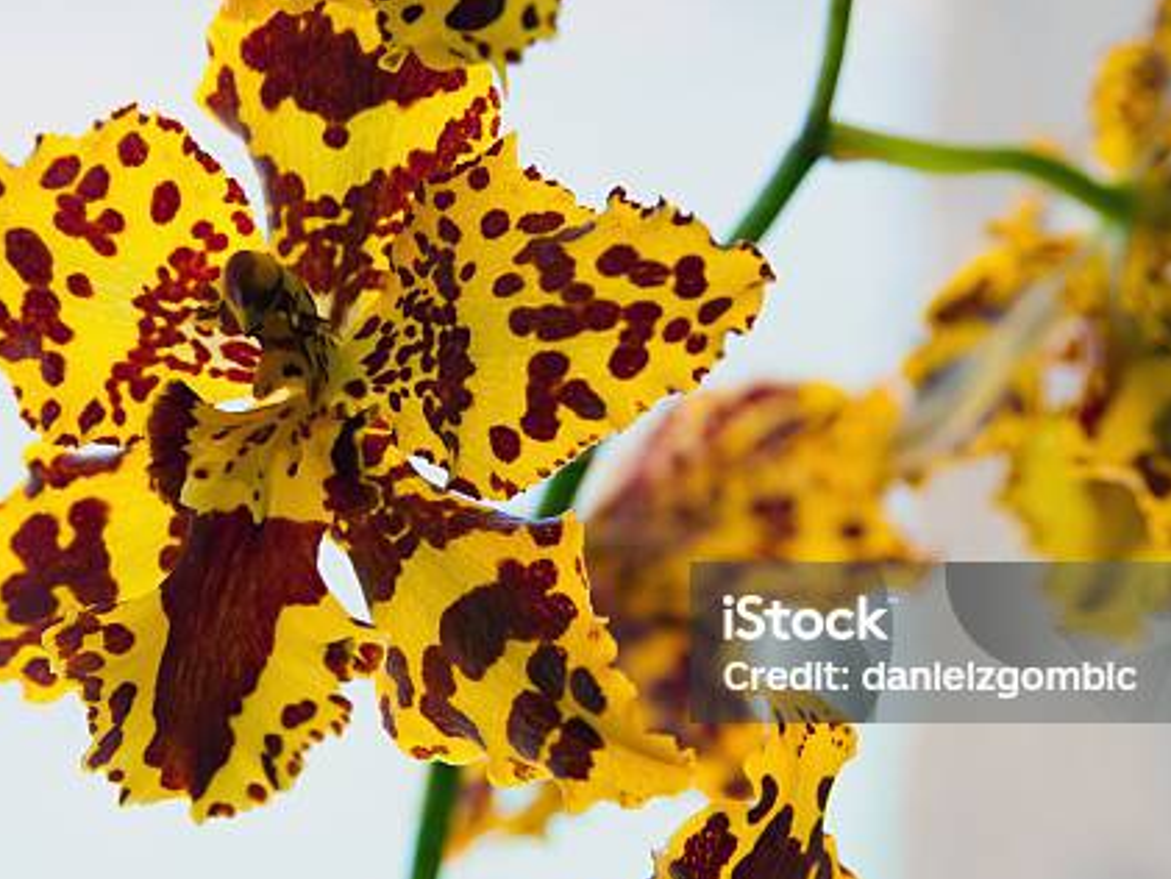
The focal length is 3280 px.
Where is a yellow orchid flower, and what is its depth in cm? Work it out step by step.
Location: (304, 438)
Endpoints: (37, 446), (705, 371)
Size in pixels = √((705 - 37)² + (446 - 371)²) = 672 px
Real size ≈ 4.9 cm
Depth = focal length × real size / size in pixels = 3280 × 4.9 / 672 = 23.9 cm
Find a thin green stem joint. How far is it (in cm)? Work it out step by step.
Location: (983, 162)
Endpoints: (833, 134), (1133, 196)
Size in pixels = √((1133 - 833)² + (196 - 134)²) = 306 px
Real size ≈ 2.7 cm
Depth = focal length × real size / size in pixels = 3280 × 2.7 / 306 = 28.9 cm
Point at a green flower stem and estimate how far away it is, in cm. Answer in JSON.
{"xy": [830, 57], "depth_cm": 25.2}
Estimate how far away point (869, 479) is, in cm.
33.3
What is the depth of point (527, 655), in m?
0.235
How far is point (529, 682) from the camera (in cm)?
23.4
